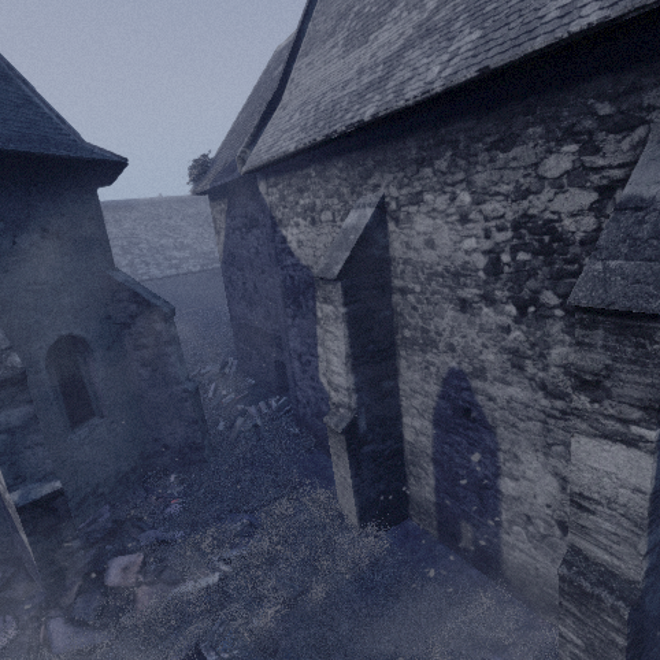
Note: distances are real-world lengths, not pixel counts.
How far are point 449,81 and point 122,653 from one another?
8221 mm

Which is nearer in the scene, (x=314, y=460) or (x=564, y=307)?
(x=564, y=307)

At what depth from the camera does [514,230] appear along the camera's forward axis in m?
5.00

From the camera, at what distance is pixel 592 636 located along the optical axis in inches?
152

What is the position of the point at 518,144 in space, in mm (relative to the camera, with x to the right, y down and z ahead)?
(2048, -2014, 4720)

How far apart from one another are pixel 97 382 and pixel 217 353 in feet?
36.1

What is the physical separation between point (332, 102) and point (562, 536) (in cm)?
736

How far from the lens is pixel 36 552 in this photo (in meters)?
6.65

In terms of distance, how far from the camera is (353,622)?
593cm

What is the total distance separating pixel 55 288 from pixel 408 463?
7275 mm

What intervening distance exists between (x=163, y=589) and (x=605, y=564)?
6344 millimetres

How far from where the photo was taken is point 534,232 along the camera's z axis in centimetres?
479

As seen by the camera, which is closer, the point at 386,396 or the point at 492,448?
the point at 492,448

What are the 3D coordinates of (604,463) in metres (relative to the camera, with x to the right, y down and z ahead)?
(2.26, 1.10, 3.56)

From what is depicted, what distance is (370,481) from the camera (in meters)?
7.62

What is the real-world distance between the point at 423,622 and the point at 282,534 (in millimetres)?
2968

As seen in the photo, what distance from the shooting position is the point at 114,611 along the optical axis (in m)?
6.56

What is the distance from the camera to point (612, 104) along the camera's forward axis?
387 centimetres

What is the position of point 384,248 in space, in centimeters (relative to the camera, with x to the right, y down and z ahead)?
(87, -129, 693)

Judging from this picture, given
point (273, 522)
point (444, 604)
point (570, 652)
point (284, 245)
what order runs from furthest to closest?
point (284, 245) > point (273, 522) > point (444, 604) > point (570, 652)

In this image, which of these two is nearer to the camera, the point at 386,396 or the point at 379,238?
the point at 379,238

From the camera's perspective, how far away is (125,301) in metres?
9.39

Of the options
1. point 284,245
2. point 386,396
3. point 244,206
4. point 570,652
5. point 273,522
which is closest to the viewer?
point 570,652
